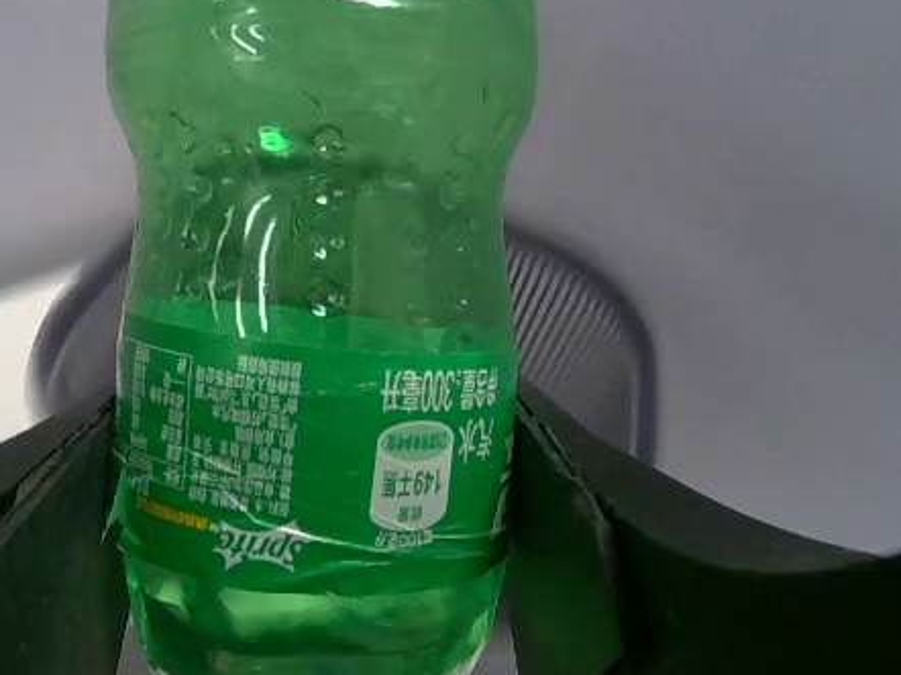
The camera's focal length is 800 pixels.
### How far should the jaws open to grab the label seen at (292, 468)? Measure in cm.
3.0 centimeters

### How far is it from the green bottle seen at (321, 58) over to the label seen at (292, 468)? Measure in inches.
2.0 inches

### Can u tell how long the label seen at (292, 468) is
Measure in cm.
5.3 centimeters

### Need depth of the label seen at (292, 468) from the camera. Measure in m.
0.097 meters

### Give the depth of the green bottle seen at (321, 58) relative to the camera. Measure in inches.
4.1 inches

